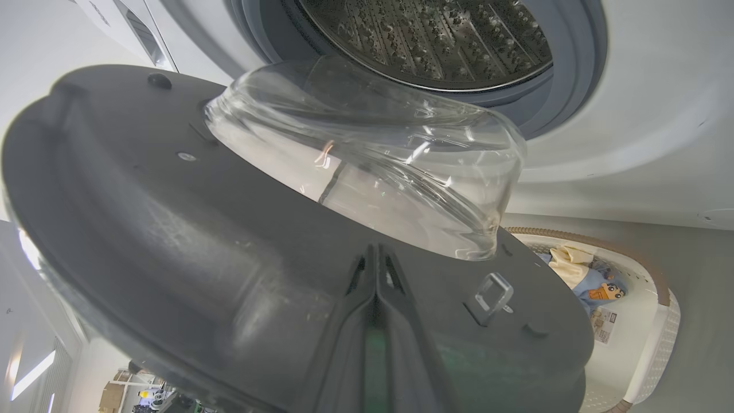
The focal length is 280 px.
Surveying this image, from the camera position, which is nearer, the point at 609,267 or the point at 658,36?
the point at 658,36

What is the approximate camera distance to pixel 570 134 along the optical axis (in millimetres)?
263

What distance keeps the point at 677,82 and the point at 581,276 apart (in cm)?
33.1

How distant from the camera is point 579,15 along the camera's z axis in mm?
135

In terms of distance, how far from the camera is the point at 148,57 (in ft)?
1.156

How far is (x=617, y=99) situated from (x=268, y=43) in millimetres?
302

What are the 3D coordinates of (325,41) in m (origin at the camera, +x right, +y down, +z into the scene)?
(-0.053, -0.221, 0.369)

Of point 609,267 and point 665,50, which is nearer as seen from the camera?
point 665,50

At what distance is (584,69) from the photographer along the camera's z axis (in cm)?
16.9

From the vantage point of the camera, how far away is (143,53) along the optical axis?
0.346 m

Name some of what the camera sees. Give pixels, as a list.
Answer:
- steel drum (429, 40)
- glass bowl (367, 155)

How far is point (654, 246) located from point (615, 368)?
181 millimetres

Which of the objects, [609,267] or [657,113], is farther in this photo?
[609,267]

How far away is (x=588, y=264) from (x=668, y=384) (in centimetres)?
17.4

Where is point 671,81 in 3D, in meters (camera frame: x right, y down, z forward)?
(0.175, -0.073, 0.150)

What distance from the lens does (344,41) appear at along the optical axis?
1.302ft

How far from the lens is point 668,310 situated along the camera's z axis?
0.273 meters

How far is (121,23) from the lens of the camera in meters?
0.290
